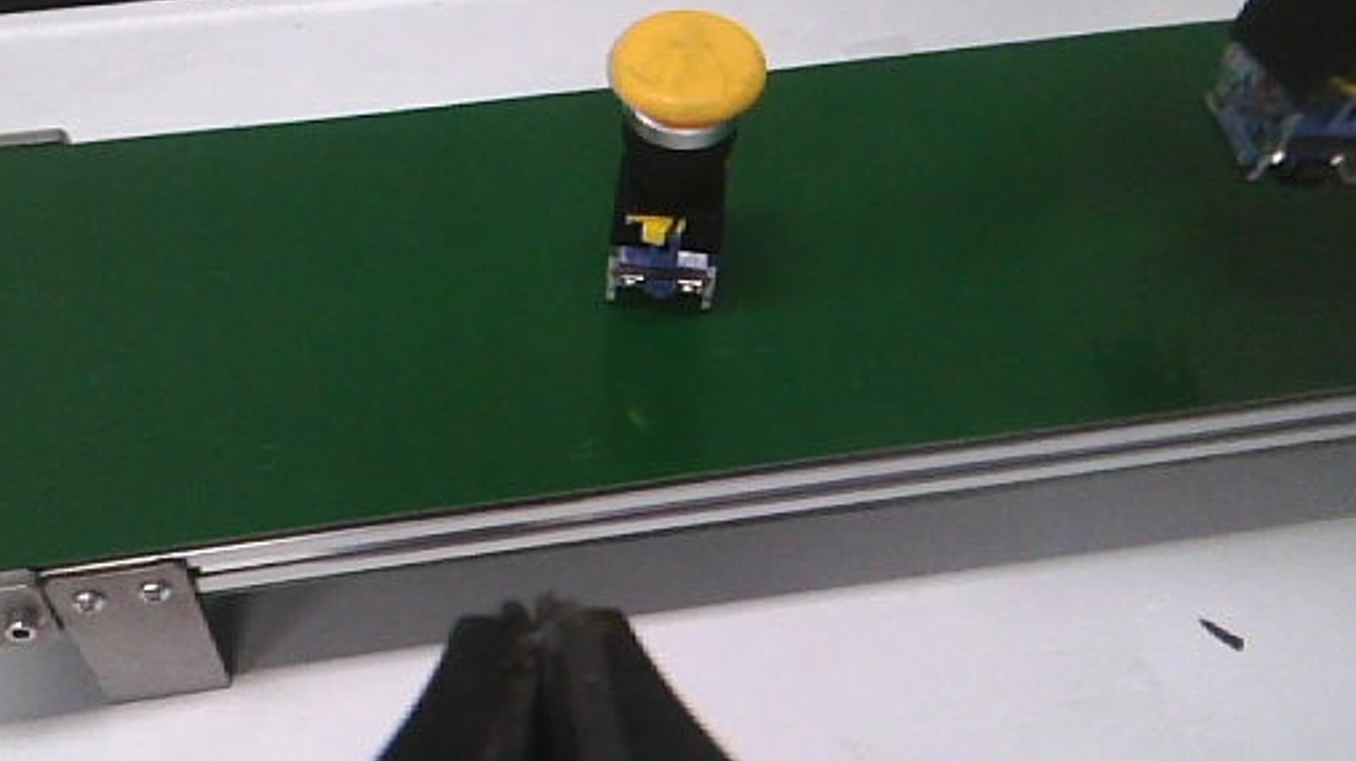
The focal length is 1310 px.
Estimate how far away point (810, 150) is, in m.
0.40
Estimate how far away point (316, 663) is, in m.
0.38
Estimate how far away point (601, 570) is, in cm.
39.6
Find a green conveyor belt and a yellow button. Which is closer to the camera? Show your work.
Green conveyor belt: at (145, 345), depth: about 35.5 cm
Yellow button: at (684, 65), depth: about 31.0 cm
Comparison: 31.0 < 35.5
Closer: yellow button
